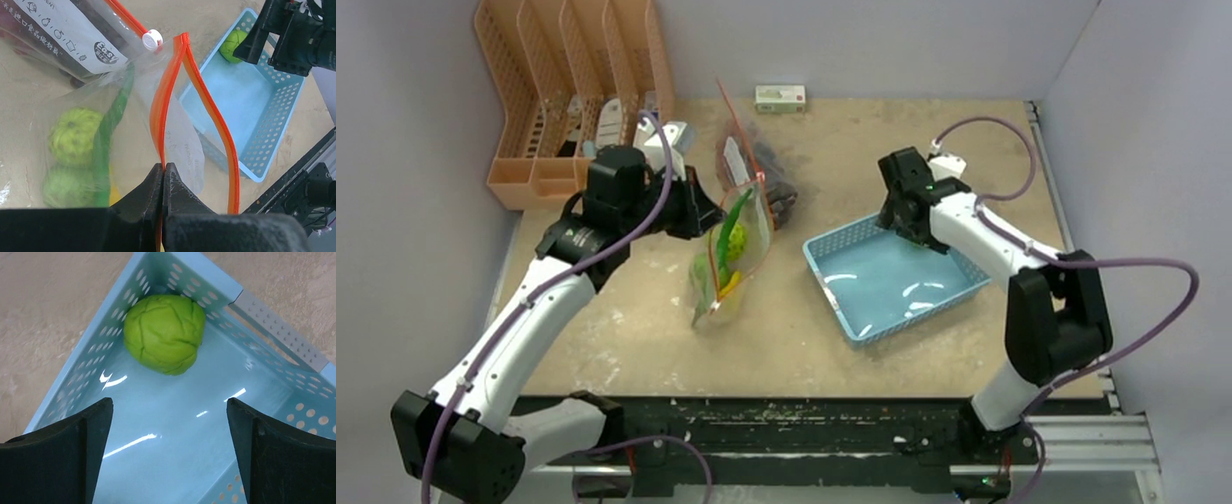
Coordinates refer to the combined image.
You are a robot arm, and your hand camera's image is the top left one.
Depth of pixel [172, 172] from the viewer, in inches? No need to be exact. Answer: 5
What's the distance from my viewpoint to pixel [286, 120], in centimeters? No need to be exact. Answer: 43
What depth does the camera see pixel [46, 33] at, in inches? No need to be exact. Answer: 9
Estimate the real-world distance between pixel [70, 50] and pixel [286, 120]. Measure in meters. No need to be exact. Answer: 0.39
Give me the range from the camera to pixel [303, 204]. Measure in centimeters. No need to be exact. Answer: 52
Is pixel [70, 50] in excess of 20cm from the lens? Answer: yep
